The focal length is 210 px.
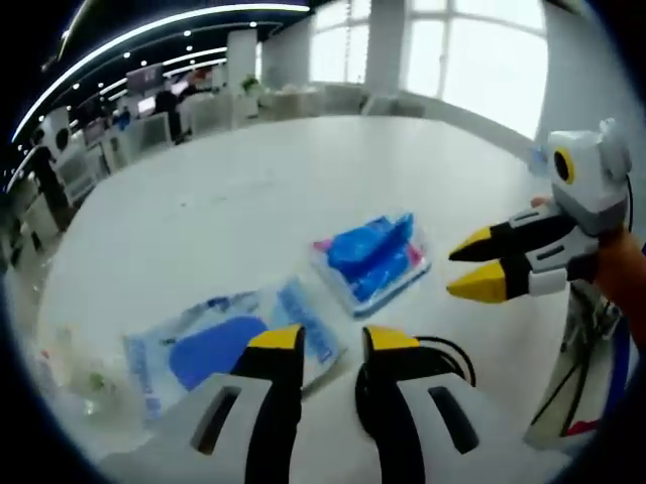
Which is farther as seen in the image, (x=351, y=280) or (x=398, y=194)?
(x=398, y=194)

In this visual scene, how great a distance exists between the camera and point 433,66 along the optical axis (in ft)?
5.29

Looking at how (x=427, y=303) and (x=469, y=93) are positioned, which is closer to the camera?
(x=427, y=303)

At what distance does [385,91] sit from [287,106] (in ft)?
4.68

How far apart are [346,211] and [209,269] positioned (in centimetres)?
22.5

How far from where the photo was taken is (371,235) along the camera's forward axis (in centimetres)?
27.5

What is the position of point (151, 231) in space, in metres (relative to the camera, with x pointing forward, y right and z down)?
(0.286, -0.323, -0.009)

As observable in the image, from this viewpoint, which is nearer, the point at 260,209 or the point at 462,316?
the point at 462,316

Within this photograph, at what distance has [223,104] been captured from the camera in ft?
5.13

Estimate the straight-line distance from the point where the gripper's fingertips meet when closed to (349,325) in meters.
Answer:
0.09

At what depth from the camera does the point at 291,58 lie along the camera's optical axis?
3.66 meters

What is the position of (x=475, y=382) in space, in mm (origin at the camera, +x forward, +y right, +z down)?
(141, 147, 149)

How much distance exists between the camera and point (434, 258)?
0.27 metres

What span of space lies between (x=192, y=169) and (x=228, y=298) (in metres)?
0.45

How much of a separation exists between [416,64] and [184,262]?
2842 millimetres

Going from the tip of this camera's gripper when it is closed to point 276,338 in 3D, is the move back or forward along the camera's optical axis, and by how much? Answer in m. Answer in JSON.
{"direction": "back", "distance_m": 0.043}

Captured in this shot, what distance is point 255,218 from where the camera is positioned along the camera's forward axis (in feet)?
1.06

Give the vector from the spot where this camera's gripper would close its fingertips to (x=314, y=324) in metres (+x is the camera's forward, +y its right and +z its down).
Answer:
(0.052, -0.012, 0.026)

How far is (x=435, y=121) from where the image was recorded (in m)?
1.38

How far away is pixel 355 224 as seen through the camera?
32.2 centimetres

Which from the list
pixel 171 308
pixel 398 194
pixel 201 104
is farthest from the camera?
pixel 201 104

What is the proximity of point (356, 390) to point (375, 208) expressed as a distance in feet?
0.93

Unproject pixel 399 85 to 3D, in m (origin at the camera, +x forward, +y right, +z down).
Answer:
(2.083, 0.844, -1.882)

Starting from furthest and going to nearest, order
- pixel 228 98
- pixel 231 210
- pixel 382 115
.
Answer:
pixel 228 98 > pixel 382 115 > pixel 231 210

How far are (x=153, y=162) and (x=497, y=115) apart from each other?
2.54m

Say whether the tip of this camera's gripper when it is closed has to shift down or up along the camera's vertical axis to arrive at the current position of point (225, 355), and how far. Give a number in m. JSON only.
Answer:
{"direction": "down", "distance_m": 0.058}

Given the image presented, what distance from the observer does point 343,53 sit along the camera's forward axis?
8.319ft
